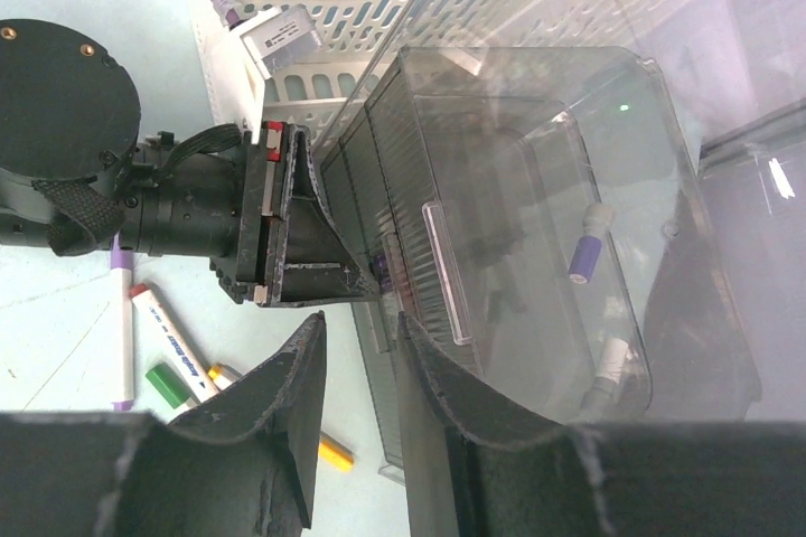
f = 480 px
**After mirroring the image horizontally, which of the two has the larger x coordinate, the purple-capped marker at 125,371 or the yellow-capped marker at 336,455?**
the purple-capped marker

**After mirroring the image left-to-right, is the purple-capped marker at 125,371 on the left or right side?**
right

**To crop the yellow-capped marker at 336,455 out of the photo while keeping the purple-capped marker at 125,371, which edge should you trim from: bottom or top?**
bottom

